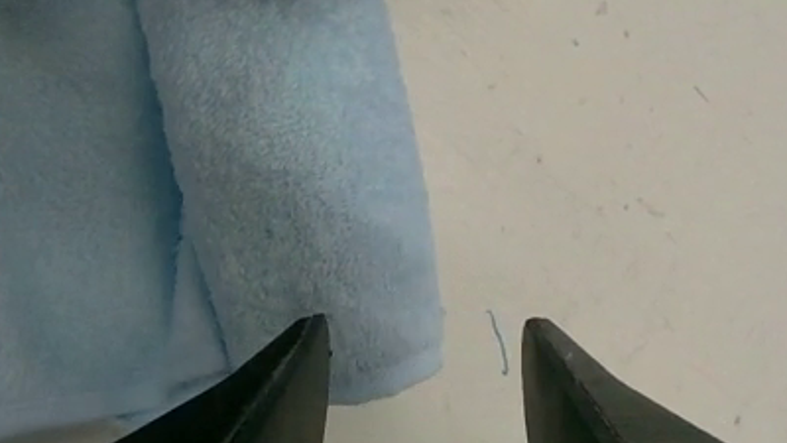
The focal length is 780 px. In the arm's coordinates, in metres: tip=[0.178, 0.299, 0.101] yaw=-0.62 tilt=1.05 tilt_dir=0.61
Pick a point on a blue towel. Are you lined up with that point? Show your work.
Blue towel: at (103, 142)
Spot straight below the gripper: (353, 333)
Error right in the picture ≈ -0.050 m
Error up in the picture ≈ 0.046 m
Picture right, in the arm's axes = (cos(yaw), sin(yaw)) = (cos(-0.62), sin(-0.62)) = (0.814, -0.581)
Picture up, in the arm's axes = (-sin(yaw), cos(yaw)) = (0.581, 0.814)
Move = error right * picture right + error up * picture up = -0.050 * (0.814, -0.581) + 0.046 * (0.581, 0.814) = (-0.014, 0.066) m
New position = tip + move = (0.178, 0.299) + (-0.014, 0.066) = (0.164, 0.365) m
Length of the move = sqrt((-0.014)^2 + 0.066^2) = 0.067 m
Lined up (within 0.02 m)? 0.067 >= 0.02, so no
